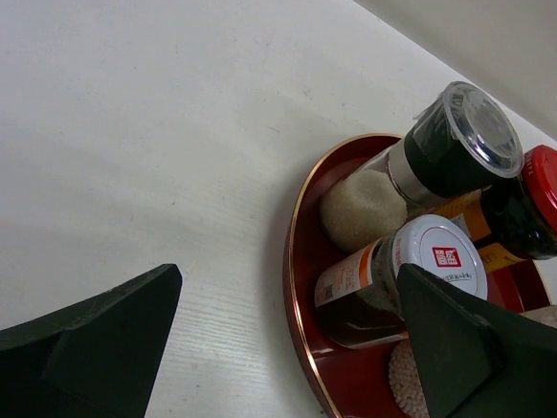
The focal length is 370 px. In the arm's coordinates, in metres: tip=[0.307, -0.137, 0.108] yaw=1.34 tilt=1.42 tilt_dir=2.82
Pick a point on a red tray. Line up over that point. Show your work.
Red tray: pixel (347, 379)
Spot straight below the gripper: (208, 327)
Gap right in the image ≈ 0.099 m
Gap up in the image ≈ -0.022 m
Image right, in the arm's axes = (cos(yaw), sin(yaw)) = (cos(1.34), sin(1.34)) = (0.229, 0.973)
Image up, in the arm's axes = (-sin(yaw), cos(yaw)) = (-0.973, 0.229)
Move = gap right × image right + gap up × image up = 0.099 × (0.229, 0.973) + (-0.022) × (-0.973, 0.229) = (0.044, 0.091) m
Target = tip + move = (0.307, -0.137) + (0.044, 0.091) = (0.351, -0.046) m
Length of the move = √(0.044² + 0.091²) = 0.101 m
Already lined up (within 0.02 m)? 0.101 ≥ 0.02, so no
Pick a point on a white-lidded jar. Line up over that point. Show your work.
White-lidded jar: pixel (358, 311)
Spot straight below the gripper: (208, 327)
Gap right in the image ≈ 0.074 m
Gap up in the image ≈ 0.008 m
Image right, in the arm's axes = (cos(yaw), sin(yaw)) = (cos(1.34), sin(1.34)) = (0.229, 0.973)
Image up, in the arm's axes = (-sin(yaw), cos(yaw)) = (-0.973, 0.229)
Move = gap right × image right + gap up × image up = 0.074 × (0.229, 0.973) + 0.008 × (-0.973, 0.229) = (0.009, 0.074) m
Target = tip + move = (0.307, -0.137) + (0.009, 0.074) = (0.316, -0.063) m
Length of the move = √(0.009² + 0.074²) = 0.075 m
Already lined up (within 0.02 m)? 0.075 ≥ 0.02, so no
